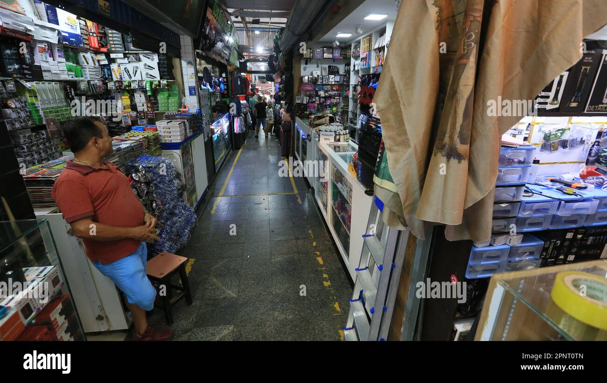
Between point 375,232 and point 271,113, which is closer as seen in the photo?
point 375,232

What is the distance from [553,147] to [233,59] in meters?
11.2

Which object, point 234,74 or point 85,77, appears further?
point 234,74

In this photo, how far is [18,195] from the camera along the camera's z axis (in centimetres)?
202

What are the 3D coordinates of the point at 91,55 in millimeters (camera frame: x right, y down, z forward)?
(-4041, -2587, 5293)

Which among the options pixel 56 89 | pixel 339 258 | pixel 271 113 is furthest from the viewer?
pixel 271 113

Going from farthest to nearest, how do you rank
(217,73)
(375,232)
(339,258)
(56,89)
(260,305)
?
(217,73) > (56,89) > (339,258) > (260,305) > (375,232)

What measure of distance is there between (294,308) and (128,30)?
3927mm

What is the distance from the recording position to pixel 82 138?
79.0 inches

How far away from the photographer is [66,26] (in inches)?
183

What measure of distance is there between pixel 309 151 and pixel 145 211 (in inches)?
159

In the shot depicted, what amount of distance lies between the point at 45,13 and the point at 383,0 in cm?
510

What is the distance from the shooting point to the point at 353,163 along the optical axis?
3.17 m

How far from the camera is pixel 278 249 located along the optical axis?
3996 millimetres

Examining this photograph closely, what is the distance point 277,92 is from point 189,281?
12411mm

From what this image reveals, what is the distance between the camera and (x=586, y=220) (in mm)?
2008

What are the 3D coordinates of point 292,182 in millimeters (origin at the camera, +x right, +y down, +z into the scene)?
(-274, -233, 6930)

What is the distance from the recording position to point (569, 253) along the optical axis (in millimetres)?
2086

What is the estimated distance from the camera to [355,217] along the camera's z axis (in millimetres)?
3080

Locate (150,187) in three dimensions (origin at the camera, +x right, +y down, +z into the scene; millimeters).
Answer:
(-1844, -51, 3352)

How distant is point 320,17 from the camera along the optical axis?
616 cm

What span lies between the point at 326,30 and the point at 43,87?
5216mm

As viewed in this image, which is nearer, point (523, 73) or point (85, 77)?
point (523, 73)
